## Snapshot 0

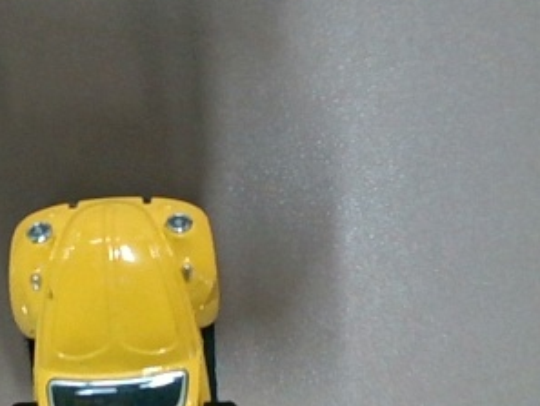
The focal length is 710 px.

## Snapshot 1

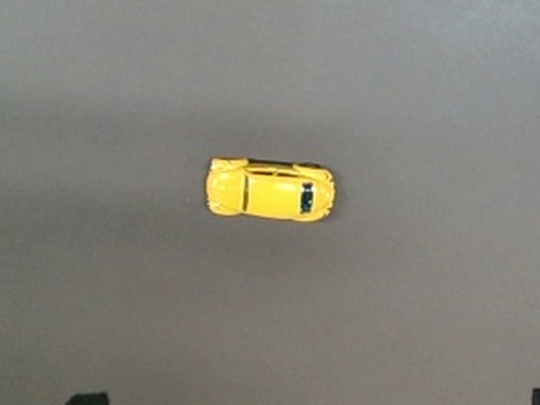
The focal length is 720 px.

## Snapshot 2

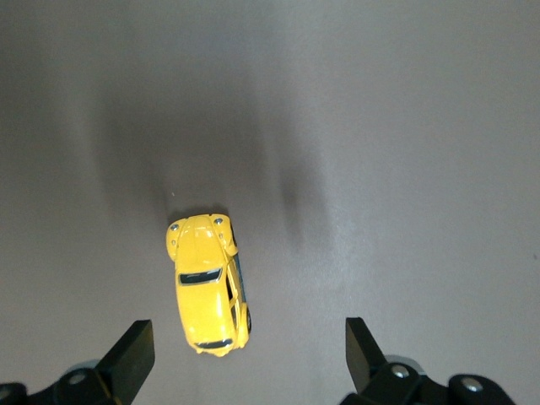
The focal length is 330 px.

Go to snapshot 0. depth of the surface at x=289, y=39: 16 centimeters
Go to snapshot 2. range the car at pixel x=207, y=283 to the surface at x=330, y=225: 9 centimeters
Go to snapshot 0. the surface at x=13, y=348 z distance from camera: 17 centimeters
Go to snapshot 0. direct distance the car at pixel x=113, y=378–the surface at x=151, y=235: 3 centimeters
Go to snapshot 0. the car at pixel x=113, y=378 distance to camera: 14 centimeters
